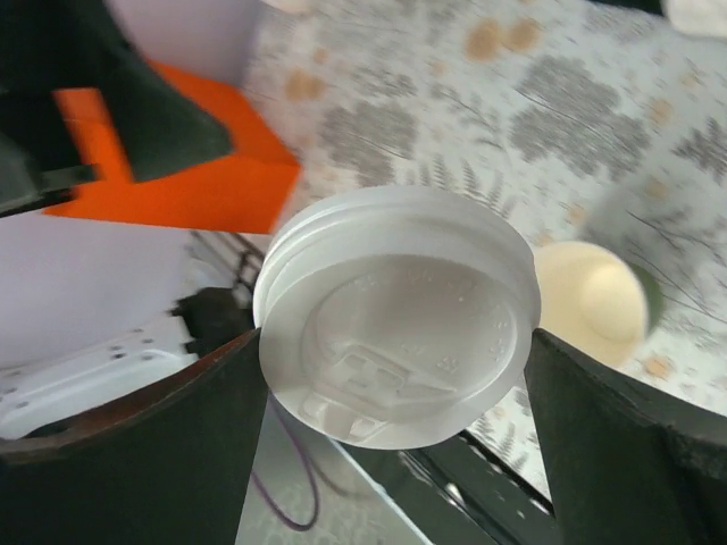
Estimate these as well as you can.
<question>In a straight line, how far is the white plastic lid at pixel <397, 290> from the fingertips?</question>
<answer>roughly 0.032 meters</answer>
